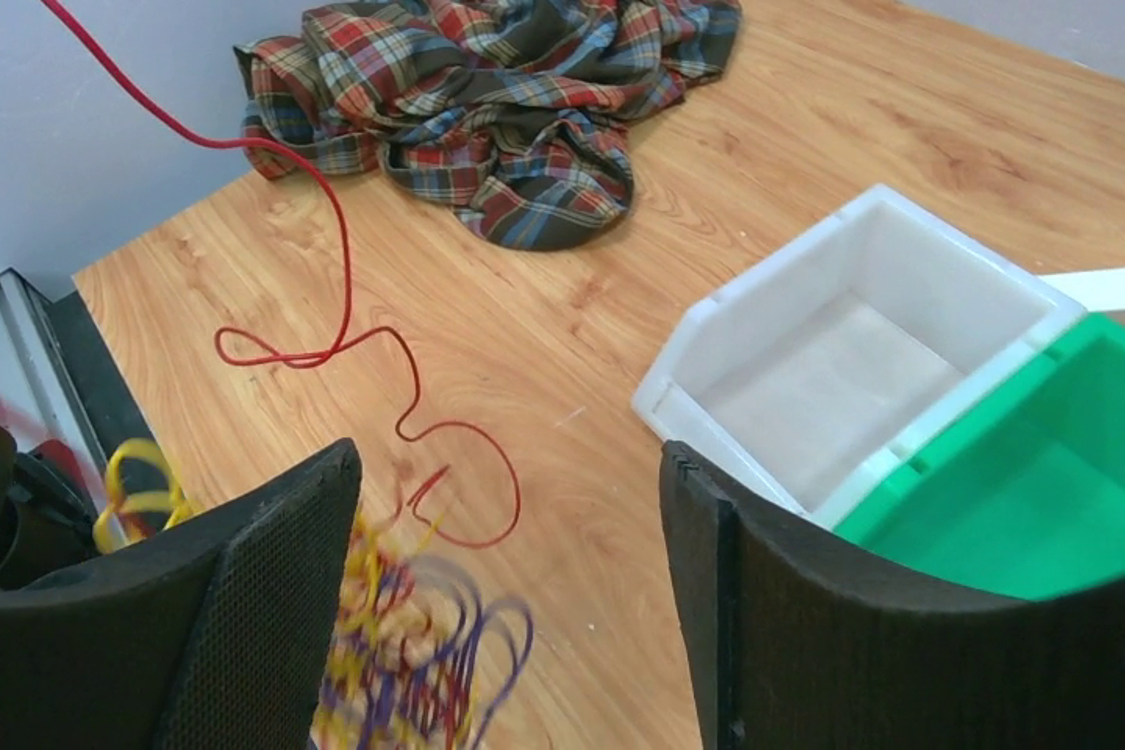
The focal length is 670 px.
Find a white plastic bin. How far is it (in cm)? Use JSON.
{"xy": [849, 344], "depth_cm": 40.7}
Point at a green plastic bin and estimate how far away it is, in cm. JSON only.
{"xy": [1047, 500], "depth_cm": 33.9}
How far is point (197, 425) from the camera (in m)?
0.446
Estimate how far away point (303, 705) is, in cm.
11.2
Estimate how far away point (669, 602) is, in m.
0.341
